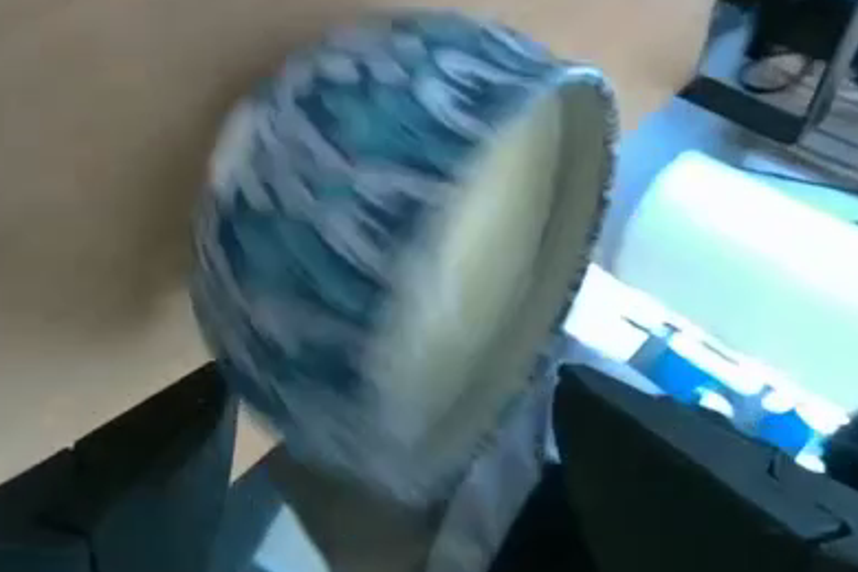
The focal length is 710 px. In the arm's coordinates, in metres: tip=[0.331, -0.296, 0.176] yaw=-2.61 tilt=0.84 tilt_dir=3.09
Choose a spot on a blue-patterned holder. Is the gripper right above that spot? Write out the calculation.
Blue-patterned holder: at (386, 262)
Where the gripper would land: (281, 301)
Gap right in the picture ≈ -0.009 m (measured in the arm's xy plane; from this camera angle, the point appears right of the landing spot)
Gap up in the picture ≈ 0.036 m
Picture right, in the arm's axes = (cos(yaw), sin(yaw)) = (cos(-2.61), sin(-2.61)) = (-0.862, -0.507)
Picture up, in the arm's axes = (-sin(yaw), cos(yaw)) = (0.507, -0.862)
Move = gap right × picture right + gap up × picture up = -0.009 × (-0.862, -0.507) + 0.036 × (0.507, -0.862) = (0.026, -0.026) m
Target = tip + move = (0.331, -0.296) + (0.026, -0.026) = (0.357, -0.322) m
Distance to move = √(0.026² + (-0.026)²) = 0.037 m
Lined up (within 0.02 m)? 0.037 ≥ 0.02, so no
